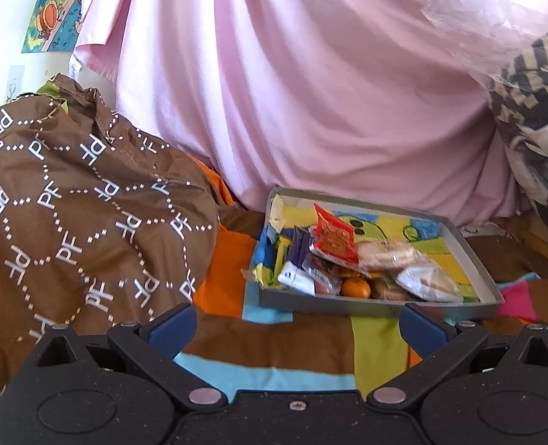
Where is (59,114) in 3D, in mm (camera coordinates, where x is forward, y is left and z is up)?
(285, 250, 124)

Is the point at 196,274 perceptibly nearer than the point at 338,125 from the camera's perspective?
Yes

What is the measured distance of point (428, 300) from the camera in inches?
13.93

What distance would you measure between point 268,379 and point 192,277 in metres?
0.15

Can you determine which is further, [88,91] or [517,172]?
[517,172]

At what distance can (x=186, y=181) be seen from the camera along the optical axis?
37.7 cm

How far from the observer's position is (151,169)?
1.236 ft

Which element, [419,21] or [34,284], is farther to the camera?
[419,21]

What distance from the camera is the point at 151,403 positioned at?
2.17 inches

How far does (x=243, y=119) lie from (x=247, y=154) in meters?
0.06

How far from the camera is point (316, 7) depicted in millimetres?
466

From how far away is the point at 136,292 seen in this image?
298 millimetres

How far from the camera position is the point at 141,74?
0.47 m

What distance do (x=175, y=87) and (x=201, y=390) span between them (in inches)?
20.92

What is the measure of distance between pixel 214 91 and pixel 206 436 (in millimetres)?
512

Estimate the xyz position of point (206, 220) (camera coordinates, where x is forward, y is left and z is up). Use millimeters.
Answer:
(402, 88, 3)

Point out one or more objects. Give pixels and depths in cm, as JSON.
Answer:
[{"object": "red packet", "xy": [334, 240], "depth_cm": 42.7}, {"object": "pink sheet", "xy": [316, 88], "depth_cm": 51.4}, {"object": "small orange", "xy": [356, 288], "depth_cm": 37.1}, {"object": "shallow grey tray", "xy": [379, 305], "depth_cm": 34.8}, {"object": "brown patterned quilt", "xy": [63, 226], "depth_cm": 29.0}]

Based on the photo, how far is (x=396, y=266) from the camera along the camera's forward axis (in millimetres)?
360
